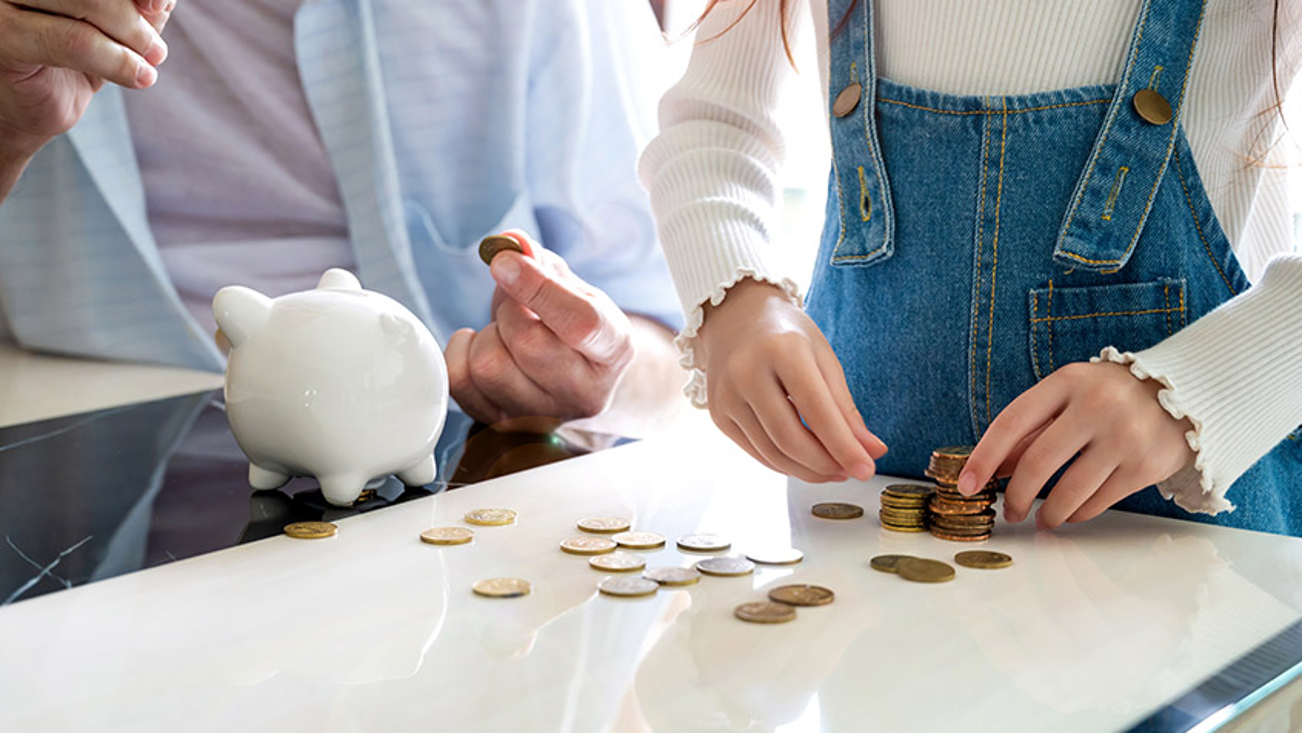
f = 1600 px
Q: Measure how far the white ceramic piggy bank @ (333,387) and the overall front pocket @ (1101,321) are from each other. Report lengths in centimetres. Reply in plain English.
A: The Euclidean distance from the white ceramic piggy bank @ (333,387) to the overall front pocket @ (1101,321) measures 34.7 cm.
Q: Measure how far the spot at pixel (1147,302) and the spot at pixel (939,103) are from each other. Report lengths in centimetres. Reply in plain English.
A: The Euclidean distance from the spot at pixel (1147,302) to the spot at pixel (939,103) measures 13.6 cm.
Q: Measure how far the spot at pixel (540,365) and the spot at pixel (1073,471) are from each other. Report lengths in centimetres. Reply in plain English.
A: The Euclidean distance from the spot at pixel (540,365) to the spot at pixel (1073,471) measures 35.0 cm.
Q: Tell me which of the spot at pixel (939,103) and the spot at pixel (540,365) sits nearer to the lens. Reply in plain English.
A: Between the spot at pixel (939,103) and the spot at pixel (540,365), the one closer to the camera is the spot at pixel (939,103).
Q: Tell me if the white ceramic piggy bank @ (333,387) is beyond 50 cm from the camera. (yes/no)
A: yes
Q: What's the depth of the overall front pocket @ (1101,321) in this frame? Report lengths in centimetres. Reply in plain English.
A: The z-distance from the camera to the overall front pocket @ (1101,321) is 73.5 cm.
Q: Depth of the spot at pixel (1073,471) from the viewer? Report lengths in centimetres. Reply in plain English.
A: The estimated depth of the spot at pixel (1073,471) from the camera is 63.9 cm.
